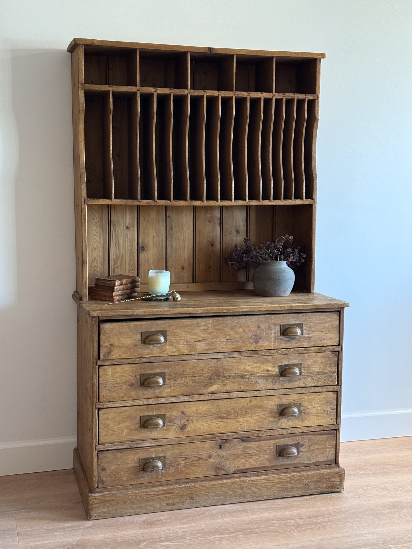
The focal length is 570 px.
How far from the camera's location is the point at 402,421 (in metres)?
3.23

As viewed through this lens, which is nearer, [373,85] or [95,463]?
[95,463]

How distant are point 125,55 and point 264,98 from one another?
0.66 meters

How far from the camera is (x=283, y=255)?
8.86 feet

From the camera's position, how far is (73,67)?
8.34 ft

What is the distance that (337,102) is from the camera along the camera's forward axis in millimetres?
2963

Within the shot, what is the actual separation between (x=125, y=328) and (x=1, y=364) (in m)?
0.74

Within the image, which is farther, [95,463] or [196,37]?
[196,37]

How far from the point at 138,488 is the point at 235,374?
0.61 m

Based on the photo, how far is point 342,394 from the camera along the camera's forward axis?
3152 millimetres

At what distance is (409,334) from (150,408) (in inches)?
64.8

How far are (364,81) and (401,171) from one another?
521 millimetres

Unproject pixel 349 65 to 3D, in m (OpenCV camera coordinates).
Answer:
(0.74, -1.08, 2.96)

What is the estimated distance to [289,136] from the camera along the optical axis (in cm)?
269

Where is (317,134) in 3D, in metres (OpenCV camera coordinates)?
(0.55, -0.70, 2.85)

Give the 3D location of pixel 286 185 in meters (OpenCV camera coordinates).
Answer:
(0.38, -0.43, 2.76)

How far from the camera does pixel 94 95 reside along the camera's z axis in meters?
2.59

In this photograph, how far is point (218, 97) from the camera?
8.34ft

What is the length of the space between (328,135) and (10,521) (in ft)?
7.59

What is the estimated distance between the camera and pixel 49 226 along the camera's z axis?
2662 millimetres

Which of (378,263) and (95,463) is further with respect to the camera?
(378,263)
